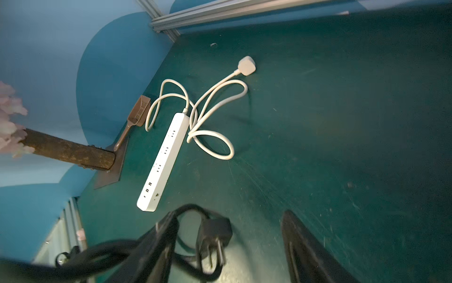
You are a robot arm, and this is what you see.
### Suppose a detector swapped the horizontal pixel positions of the long white power strip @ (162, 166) and the plug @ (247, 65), with x growing rightward. Would the x-value it gives the plug be too large or too small?
Too small

### Is the long white power strip's center x pixel coordinate greater than the plug's?
No

### Measuring in pixels up from the bottom edge of the photo, is the long white power strip at a lesser height than the plug?
Yes

### Cutting away the image from the bottom up, is the plug gone before the long white power strip?
No

